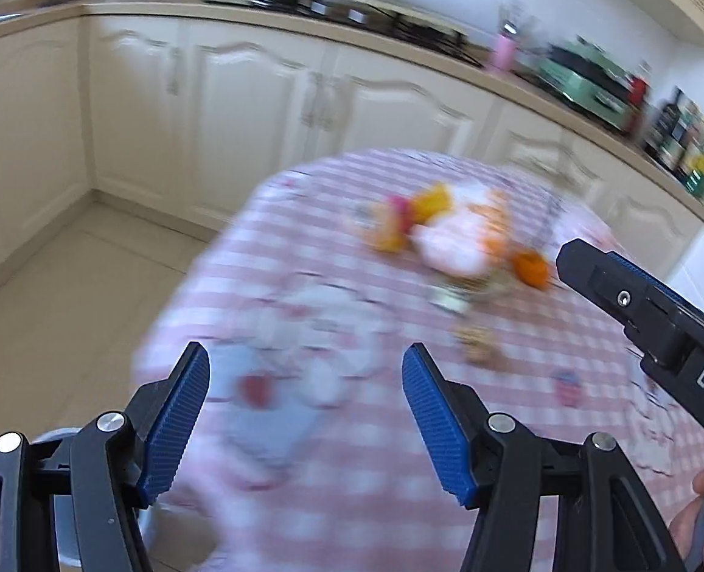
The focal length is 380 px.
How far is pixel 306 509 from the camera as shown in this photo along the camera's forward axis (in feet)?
0.440

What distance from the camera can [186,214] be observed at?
1134mm

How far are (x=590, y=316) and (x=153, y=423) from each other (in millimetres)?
336

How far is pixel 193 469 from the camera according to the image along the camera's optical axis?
141 mm

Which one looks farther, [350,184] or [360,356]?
[350,184]

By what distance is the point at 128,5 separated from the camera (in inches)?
26.26

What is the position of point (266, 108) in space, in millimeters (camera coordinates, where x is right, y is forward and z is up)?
(-207, 849, 444)

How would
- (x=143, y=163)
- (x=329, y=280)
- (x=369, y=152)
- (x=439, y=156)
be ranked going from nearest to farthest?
(x=329, y=280)
(x=369, y=152)
(x=439, y=156)
(x=143, y=163)

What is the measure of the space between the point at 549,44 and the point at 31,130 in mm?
1728

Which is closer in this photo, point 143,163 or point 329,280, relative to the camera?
point 329,280

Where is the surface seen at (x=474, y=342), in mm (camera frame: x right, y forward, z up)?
(76, 224, -35)

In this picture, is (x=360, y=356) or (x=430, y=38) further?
(x=430, y=38)

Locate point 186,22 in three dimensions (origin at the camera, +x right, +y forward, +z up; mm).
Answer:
(-399, 707, 660)

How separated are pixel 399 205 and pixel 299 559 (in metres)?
0.225

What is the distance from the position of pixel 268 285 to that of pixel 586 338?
251mm

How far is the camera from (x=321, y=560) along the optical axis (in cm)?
12.0

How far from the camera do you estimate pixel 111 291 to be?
95.5cm

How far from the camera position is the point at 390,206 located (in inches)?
10.27

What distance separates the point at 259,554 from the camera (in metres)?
0.117

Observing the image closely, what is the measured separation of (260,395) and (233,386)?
0.013 meters

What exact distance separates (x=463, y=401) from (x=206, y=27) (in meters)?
0.985

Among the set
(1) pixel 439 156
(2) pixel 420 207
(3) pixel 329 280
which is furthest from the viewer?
(1) pixel 439 156

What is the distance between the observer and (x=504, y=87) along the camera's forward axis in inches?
27.80
